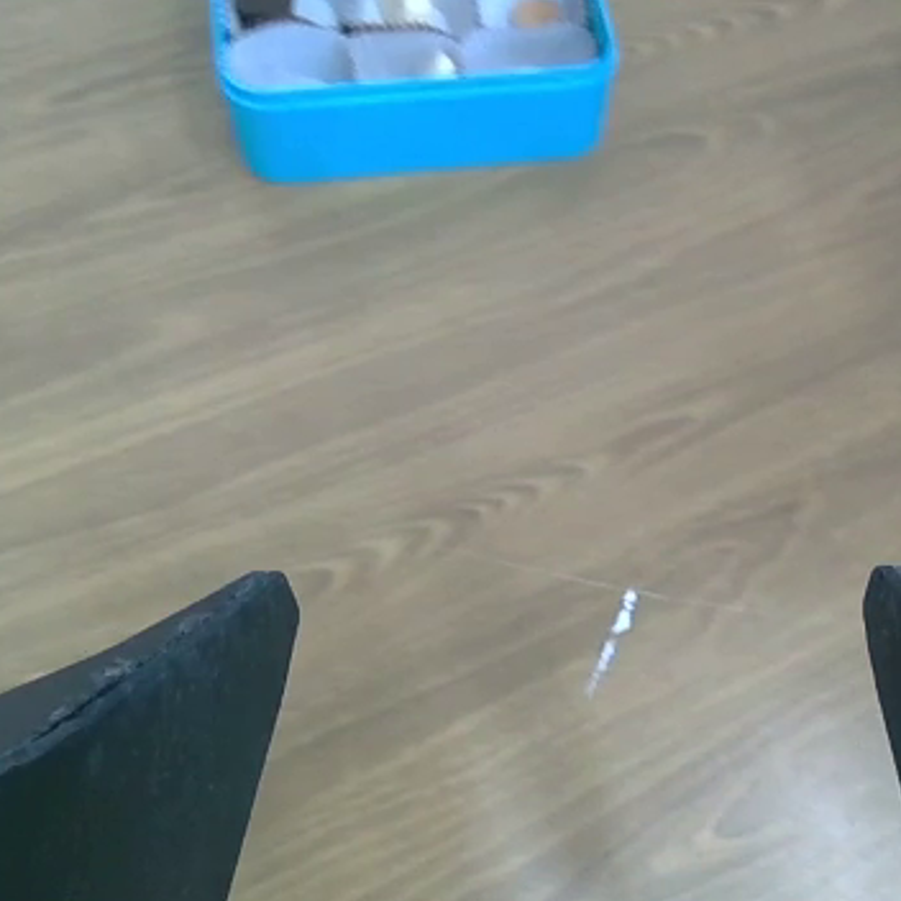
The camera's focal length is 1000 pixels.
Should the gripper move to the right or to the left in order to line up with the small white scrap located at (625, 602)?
Right.
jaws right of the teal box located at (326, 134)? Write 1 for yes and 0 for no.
1
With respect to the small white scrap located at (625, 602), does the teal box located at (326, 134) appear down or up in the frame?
Up.
